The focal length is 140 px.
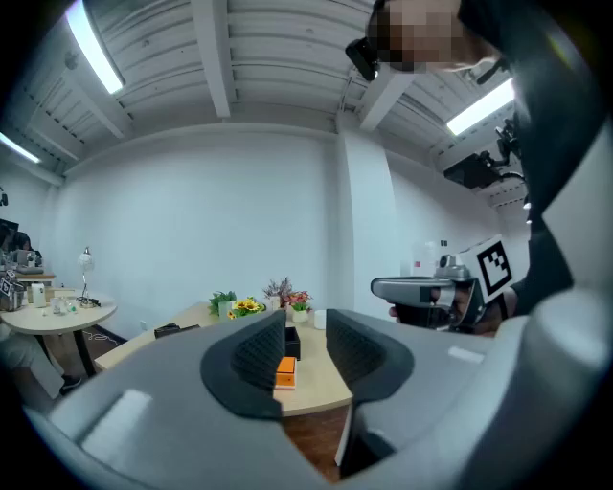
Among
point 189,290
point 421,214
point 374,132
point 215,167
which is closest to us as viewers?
point 189,290

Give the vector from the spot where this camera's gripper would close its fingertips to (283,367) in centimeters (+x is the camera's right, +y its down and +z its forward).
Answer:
(-7.9, 32.9, 24.6)

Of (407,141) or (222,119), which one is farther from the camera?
(407,141)

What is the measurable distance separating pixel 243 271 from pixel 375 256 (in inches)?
47.45

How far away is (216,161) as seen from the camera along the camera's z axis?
4.193ft

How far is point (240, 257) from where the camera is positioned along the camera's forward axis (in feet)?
4.109

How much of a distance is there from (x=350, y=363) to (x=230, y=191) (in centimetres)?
155.2

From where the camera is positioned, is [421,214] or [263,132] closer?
[263,132]

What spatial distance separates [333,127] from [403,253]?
5.919 ft

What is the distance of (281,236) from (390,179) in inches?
53.22

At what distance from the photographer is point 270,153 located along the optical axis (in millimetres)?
1408

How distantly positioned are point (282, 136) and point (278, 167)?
46.3cm

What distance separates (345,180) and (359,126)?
87.2cm

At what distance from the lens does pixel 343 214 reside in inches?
55.23

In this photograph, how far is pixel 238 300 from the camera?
1.204 metres

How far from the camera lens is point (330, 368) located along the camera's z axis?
0.425m

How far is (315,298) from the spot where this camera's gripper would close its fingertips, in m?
1.334

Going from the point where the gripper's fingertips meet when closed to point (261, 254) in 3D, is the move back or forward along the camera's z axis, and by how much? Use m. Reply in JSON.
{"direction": "forward", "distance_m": 1.185}

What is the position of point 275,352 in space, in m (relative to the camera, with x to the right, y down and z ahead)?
(-0.024, 0.084, 0.094)

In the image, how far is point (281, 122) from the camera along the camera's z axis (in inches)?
52.87

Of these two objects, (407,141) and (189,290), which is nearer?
(189,290)

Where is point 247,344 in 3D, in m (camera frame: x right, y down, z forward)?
(-0.034, 0.058, 0.070)

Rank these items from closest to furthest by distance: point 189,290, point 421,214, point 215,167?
point 189,290
point 215,167
point 421,214

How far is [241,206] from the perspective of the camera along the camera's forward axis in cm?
129.9

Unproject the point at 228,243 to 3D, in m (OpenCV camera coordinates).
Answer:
(-0.719, 0.007, 1.242)

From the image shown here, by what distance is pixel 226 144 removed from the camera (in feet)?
4.305

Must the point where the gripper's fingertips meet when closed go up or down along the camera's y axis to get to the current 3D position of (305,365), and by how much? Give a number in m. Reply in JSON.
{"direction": "down", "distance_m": 0.412}
